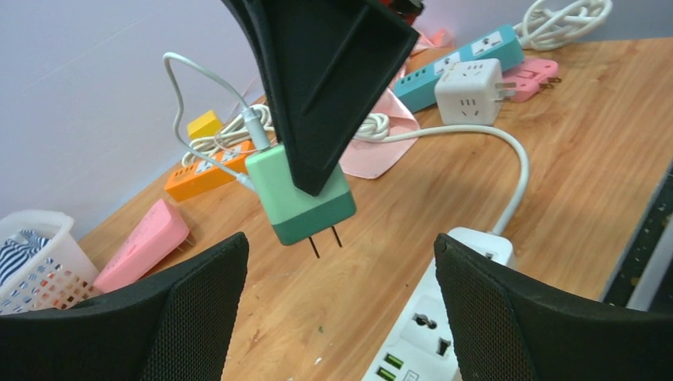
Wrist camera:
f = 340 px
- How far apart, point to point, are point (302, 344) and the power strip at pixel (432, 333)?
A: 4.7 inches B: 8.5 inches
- A
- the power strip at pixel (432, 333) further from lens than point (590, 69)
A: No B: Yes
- A
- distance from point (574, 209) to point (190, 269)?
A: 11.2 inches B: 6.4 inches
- A
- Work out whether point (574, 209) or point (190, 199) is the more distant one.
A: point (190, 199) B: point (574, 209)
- A
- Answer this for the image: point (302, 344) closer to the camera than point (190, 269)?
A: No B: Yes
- A
